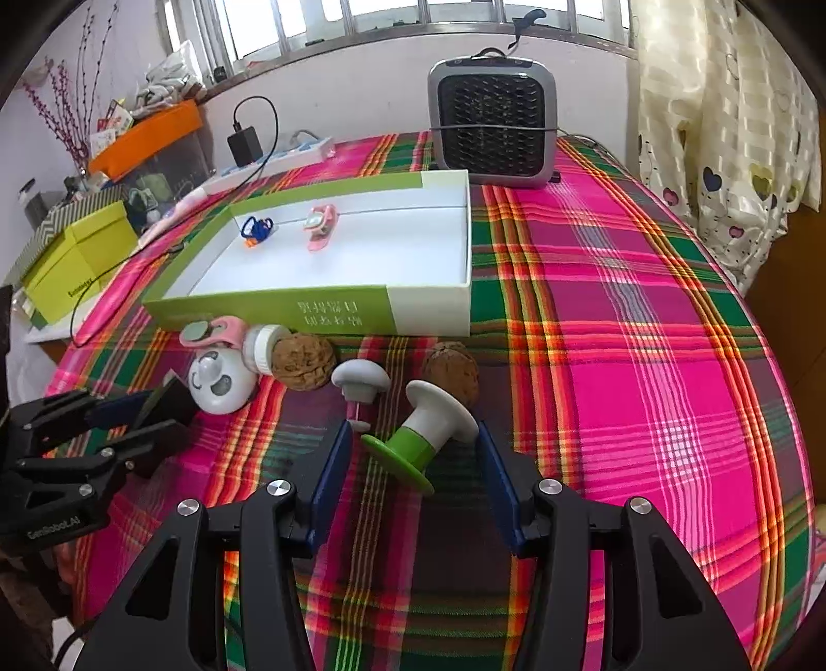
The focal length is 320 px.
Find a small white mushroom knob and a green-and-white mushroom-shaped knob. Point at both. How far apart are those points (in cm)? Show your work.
Small white mushroom knob: pixel (359, 385), depth ≈ 13.1 cm
Green-and-white mushroom-shaped knob: pixel (428, 433), depth ≈ 10.8 cm
Offset across the image ≈ 3.1 cm
Depth offset = 13.1 - 10.8 = 2.3 cm
Straight-line distance = √(offset across the image² + depth offset²) = √(3.1² + 2.3²) = 3.9 cm
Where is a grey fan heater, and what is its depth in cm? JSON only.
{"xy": [494, 128], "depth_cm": 22.1}
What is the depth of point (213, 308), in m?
0.170
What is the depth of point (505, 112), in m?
0.208
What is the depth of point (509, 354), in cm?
15.1
